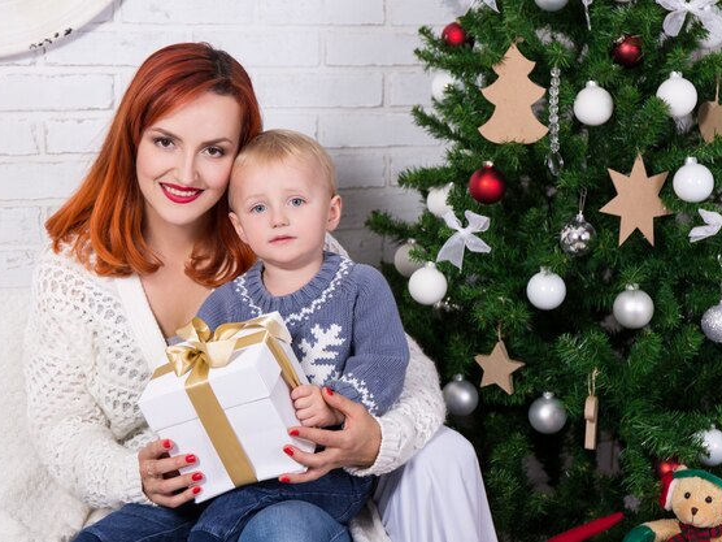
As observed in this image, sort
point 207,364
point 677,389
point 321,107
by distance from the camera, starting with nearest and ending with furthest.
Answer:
point 207,364 → point 677,389 → point 321,107

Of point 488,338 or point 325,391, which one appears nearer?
point 325,391

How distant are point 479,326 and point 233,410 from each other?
2.35ft

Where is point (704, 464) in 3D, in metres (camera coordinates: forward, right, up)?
(1.97, 0.68, -0.38)

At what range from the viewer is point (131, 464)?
1550 millimetres

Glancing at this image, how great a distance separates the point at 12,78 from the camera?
7.27 feet

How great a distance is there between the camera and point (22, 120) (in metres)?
2.24

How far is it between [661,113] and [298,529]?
3.14ft

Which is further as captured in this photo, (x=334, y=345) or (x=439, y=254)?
(x=439, y=254)

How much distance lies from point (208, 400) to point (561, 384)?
89 cm

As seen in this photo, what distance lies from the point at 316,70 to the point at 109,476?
1213mm

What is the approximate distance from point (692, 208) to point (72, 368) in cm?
115

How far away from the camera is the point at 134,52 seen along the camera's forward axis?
7.46 ft

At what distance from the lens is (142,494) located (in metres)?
1.54

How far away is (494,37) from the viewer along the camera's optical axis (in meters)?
1.90

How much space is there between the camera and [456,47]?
1978mm

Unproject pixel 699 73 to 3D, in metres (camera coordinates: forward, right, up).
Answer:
(1.81, 0.62, 0.36)

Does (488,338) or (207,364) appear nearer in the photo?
(207,364)

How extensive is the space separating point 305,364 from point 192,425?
0.24 meters

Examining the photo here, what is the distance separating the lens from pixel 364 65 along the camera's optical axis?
2.46m

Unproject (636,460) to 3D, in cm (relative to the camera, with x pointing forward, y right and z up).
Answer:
(189, 53, -36)

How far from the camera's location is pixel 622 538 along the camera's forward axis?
213 cm

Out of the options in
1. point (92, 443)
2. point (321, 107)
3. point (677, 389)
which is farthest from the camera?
point (321, 107)
